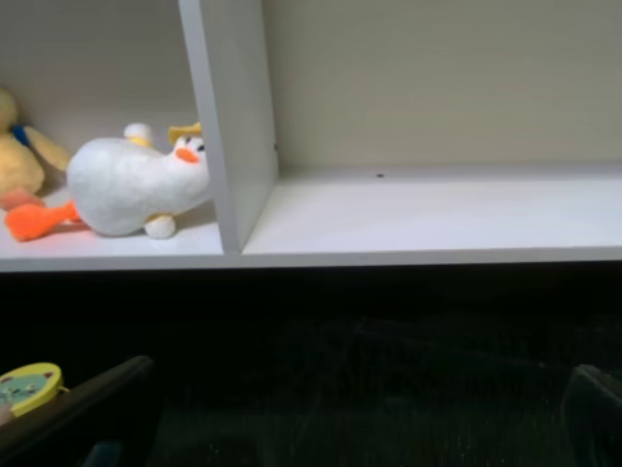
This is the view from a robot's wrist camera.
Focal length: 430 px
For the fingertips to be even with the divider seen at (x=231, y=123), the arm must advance 228 mm.
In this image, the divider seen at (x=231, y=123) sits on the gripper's left.
